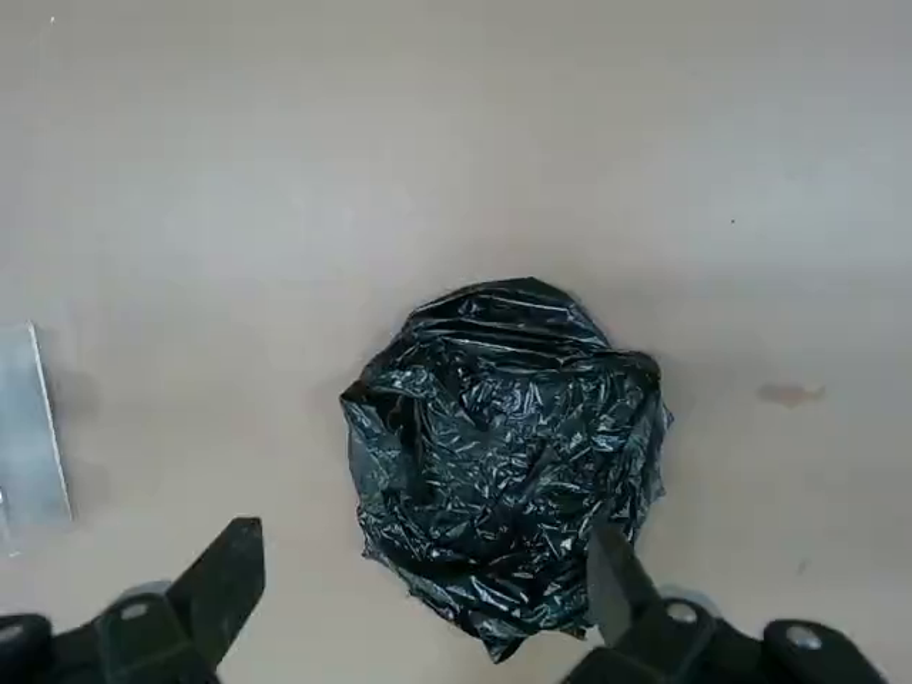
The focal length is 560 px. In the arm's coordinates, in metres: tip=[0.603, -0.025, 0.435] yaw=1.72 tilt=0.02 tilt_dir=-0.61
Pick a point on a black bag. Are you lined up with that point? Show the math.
Black bag: at (502, 426)
Spot straight below the gripper: (462, 344)
Gap right in the image ~ 0.042 m
Gap up in the image ~ -0.092 m
Image right, in the arm's axes = (cos(yaw), sin(yaw)) = (cos(1.72), sin(1.72)) = (-0.149, 0.989)
Image up, in the arm's axes = (-sin(yaw), cos(yaw)) = (-0.989, -0.149)
Move = gap right * image right + gap up * image up = 0.042 * (-0.149, 0.989) + (-0.092) * (-0.989, -0.149) = (0.085, 0.055) m
Goal = tip + move = (0.603, -0.025) + (0.085, 0.055) = (0.688, 0.030) m
Distance to move = sqrt(0.085**2 + 0.055**2) = 0.101 m
Lined up (within 0.02 m)? 0.101 >= 0.02, so no
